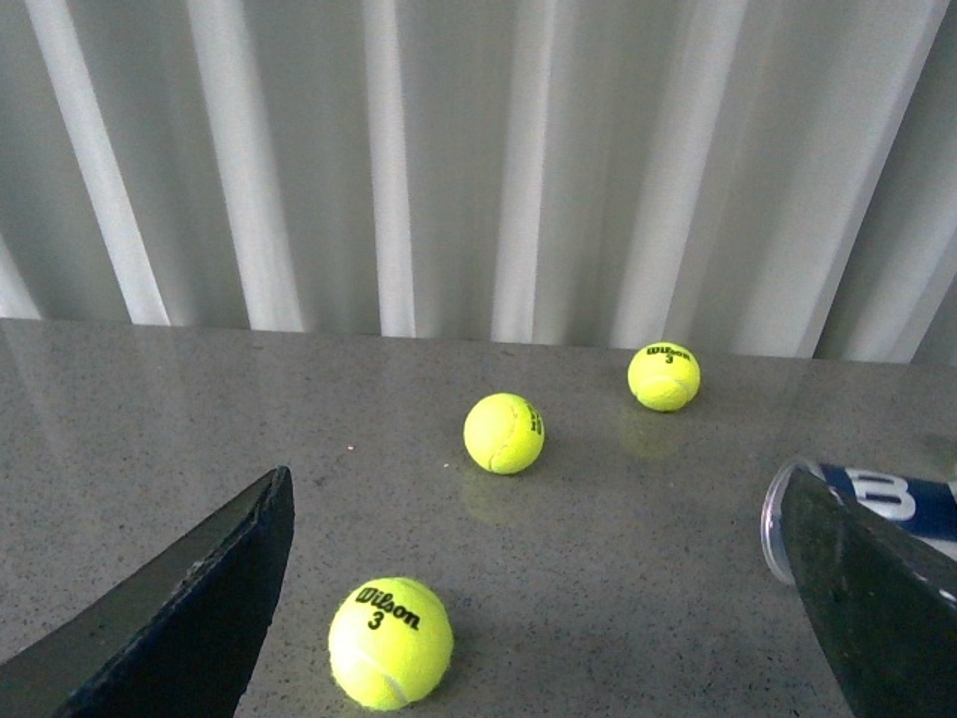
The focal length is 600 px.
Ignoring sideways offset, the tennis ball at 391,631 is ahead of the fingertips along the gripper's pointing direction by 12.1cm.
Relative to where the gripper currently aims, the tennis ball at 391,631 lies 5.4cm left and 20.3cm down.
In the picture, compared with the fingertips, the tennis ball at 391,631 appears lower.
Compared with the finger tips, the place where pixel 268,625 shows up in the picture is lower.
